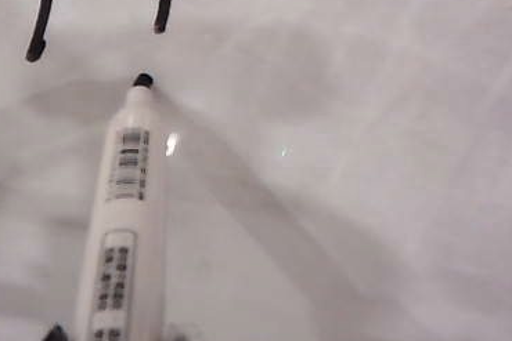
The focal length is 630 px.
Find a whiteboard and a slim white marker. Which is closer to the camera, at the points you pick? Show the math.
Whiteboard: pixel (374, 62), depth ≈ 15.5 cm
Slim white marker: pixel (119, 315), depth ≈ 9.8 cm
Depths: 9.8 < 15.5
Closer: slim white marker
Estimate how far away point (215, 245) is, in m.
0.196
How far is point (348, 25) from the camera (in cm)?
15.3
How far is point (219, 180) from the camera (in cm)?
18.4
